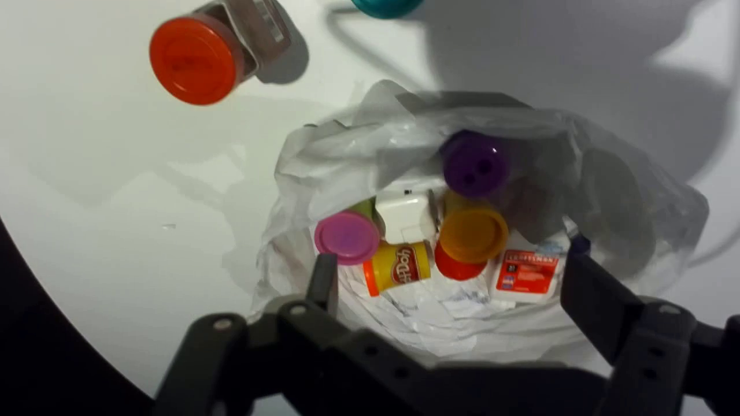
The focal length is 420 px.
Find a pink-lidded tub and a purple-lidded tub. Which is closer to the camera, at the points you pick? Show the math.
Pink-lidded tub: pixel (347, 237), depth ≈ 33.0 cm
Purple-lidded tub: pixel (474, 167), depth ≈ 28.4 cm
Comparison: 28.4 < 33.0
Closer to the camera: purple-lidded tub
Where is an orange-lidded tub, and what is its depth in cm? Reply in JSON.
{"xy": [473, 233], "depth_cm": 32.3}
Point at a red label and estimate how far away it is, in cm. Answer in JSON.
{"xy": [528, 273], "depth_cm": 35.9}
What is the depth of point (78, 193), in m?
0.39
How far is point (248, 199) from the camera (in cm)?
38.3
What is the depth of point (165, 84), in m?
0.22
